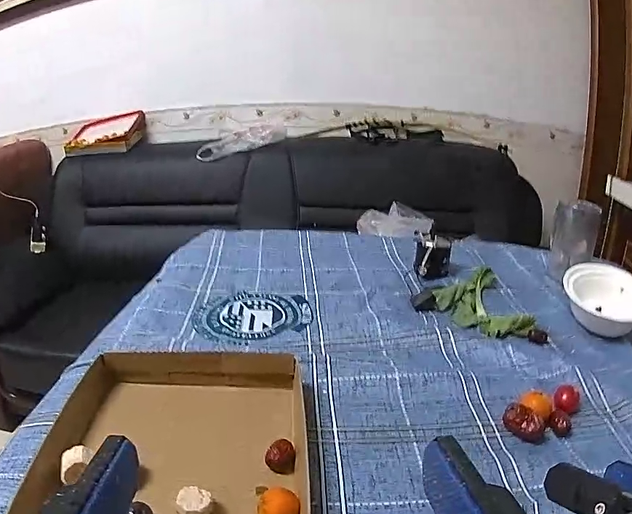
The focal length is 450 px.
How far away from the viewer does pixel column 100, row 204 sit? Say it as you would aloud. One hundred fifty-four centimetres.
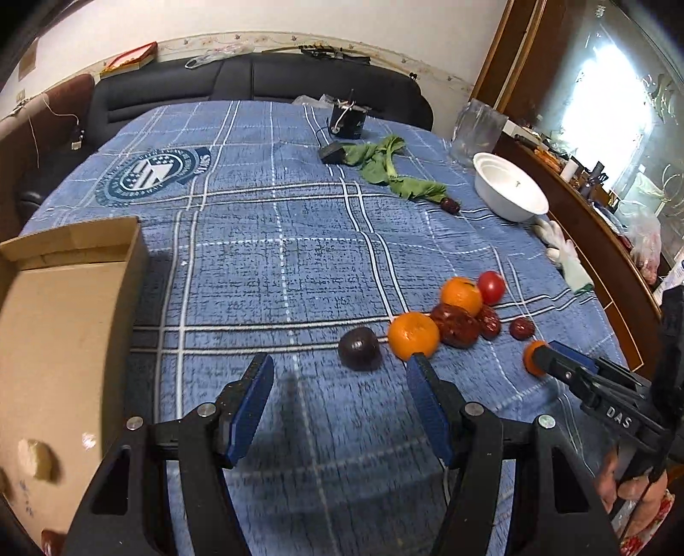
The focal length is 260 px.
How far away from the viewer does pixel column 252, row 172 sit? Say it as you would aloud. Twenty-six centimetres.
